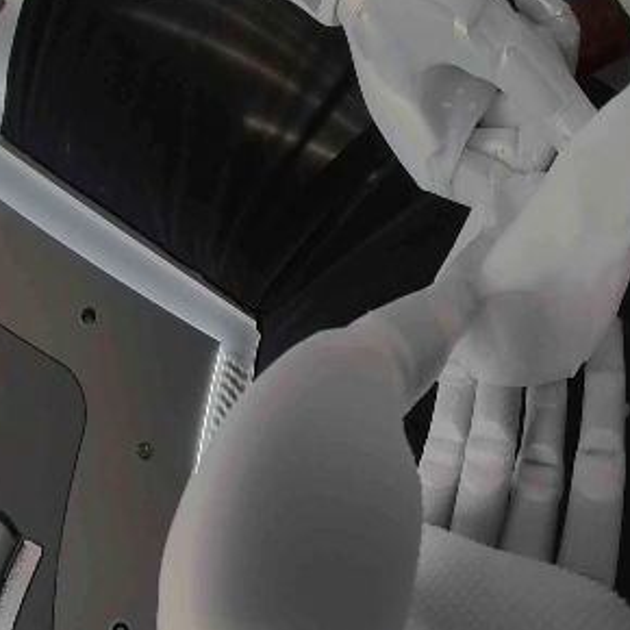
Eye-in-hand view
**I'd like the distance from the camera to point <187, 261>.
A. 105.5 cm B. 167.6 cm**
B

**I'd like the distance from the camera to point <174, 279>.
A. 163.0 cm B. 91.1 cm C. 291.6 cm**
A

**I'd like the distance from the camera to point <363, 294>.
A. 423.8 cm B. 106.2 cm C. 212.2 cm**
B

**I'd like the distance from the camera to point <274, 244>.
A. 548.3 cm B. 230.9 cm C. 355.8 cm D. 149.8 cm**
D

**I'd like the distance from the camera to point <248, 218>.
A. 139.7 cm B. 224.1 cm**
A

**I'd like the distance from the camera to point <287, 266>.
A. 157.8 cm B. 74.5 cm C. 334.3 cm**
A

